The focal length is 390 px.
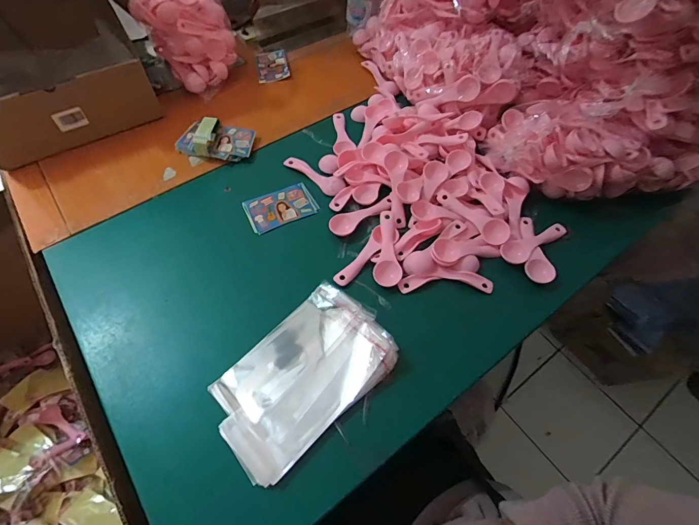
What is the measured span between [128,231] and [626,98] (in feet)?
2.257

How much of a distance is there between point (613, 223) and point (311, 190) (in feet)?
1.551

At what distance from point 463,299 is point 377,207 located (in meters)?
0.174

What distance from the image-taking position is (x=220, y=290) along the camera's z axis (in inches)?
19.74

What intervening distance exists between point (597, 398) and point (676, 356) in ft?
0.774

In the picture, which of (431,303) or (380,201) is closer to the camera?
(431,303)

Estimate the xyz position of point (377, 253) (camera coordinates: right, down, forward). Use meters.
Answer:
(0.036, -0.012, 0.506)

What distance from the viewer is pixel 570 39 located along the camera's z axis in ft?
1.683

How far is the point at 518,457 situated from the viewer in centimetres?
107.8

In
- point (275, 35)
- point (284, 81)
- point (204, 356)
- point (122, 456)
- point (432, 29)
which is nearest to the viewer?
point (122, 456)

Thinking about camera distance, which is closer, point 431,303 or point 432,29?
point 431,303

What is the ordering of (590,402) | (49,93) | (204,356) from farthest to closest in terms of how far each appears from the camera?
(590,402) > (49,93) > (204,356)

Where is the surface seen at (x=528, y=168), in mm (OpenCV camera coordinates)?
(251, -131, 540)

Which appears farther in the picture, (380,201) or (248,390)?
(380,201)

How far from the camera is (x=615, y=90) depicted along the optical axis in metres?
0.500

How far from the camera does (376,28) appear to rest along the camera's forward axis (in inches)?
28.06

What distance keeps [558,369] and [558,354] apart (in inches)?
1.80

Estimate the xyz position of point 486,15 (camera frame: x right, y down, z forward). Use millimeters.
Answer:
(229, -412, 646)

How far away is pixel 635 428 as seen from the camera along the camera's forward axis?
107.3cm

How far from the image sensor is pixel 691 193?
0.531 meters

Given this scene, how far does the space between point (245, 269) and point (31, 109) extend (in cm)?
39.2

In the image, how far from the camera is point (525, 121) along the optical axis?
22.39 inches

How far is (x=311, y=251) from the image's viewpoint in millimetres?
519
